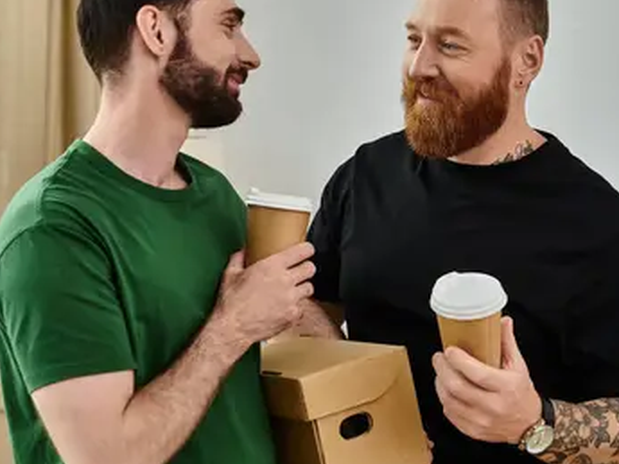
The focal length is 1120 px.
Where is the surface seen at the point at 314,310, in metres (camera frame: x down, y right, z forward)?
(0.12, 0.01, 1.76)

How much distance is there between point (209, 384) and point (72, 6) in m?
1.71

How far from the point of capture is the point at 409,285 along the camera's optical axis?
163cm

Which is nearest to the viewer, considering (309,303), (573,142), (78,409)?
(78,409)

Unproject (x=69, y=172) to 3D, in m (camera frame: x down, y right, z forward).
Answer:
(-0.07, -0.29, 1.34)

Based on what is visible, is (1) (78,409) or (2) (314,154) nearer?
(1) (78,409)

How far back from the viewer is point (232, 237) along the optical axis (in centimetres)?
149

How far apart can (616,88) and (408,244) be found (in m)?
1.07

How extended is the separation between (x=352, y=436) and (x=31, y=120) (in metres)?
1.40

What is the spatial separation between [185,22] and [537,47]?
0.57 metres

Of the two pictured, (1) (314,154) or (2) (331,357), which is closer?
(2) (331,357)

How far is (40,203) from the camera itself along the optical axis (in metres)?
1.28

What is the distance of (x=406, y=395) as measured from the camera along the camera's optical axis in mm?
1492

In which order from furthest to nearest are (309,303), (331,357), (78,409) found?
1. (309,303)
2. (331,357)
3. (78,409)

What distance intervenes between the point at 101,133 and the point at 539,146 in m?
0.66

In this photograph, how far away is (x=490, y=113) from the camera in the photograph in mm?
1615

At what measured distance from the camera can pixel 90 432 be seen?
1.22 metres

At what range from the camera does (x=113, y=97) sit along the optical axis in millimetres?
1423

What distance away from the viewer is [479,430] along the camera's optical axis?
4.60ft

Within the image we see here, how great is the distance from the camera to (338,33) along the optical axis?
2781 mm

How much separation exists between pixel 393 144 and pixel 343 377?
0.52 metres

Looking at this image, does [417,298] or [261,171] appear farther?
[261,171]

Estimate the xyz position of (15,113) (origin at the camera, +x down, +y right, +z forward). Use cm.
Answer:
(-27, -68, 258)
